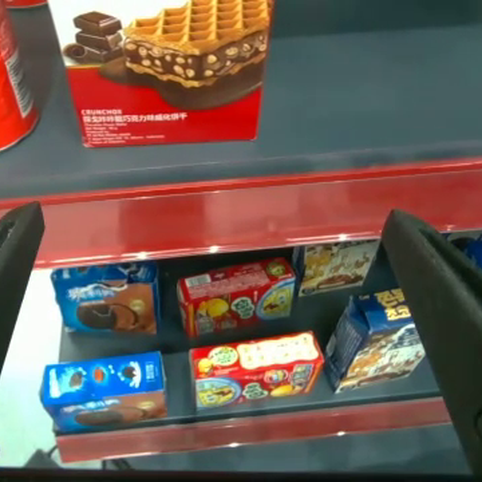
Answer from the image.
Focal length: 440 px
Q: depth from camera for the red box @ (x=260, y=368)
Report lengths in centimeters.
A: About 48.0 centimeters.
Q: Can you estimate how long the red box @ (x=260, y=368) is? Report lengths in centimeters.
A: About 14.3 centimeters.
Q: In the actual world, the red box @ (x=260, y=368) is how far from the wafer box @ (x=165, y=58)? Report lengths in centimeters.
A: About 36.9 centimeters.
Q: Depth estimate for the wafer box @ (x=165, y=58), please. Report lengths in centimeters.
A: About 20.1 centimeters.
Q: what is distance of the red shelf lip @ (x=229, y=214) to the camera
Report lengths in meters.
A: About 0.227 meters.
